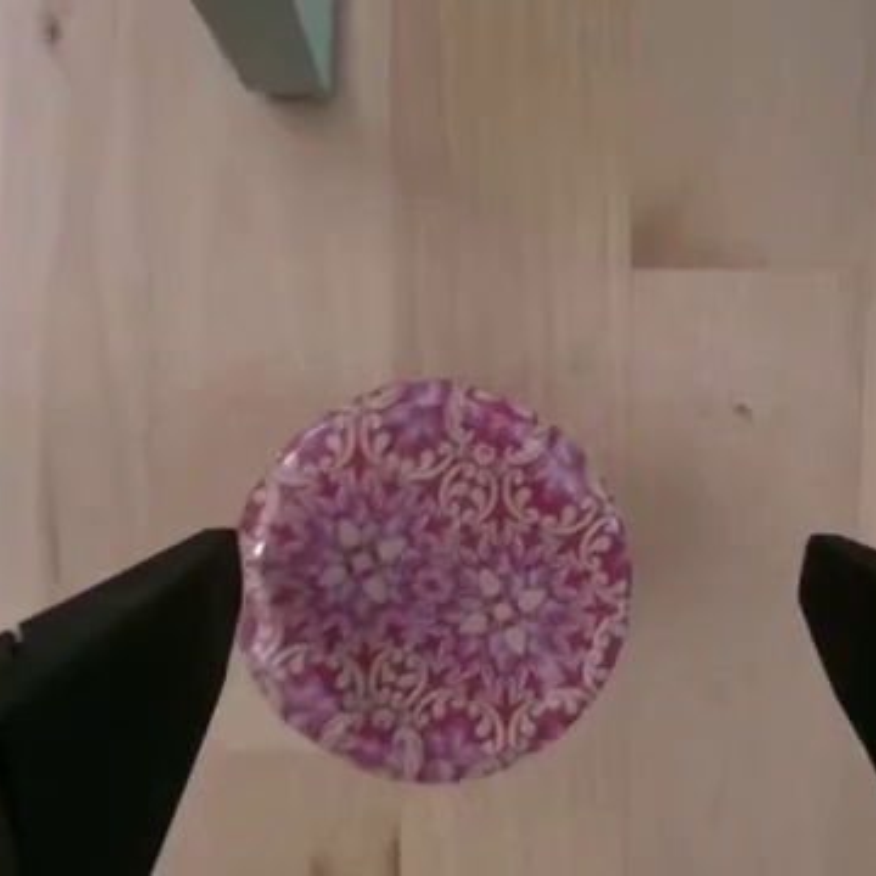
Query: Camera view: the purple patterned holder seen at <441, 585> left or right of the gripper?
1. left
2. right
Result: 1
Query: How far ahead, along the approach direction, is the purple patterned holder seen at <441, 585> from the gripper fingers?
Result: 0.6 centimeters
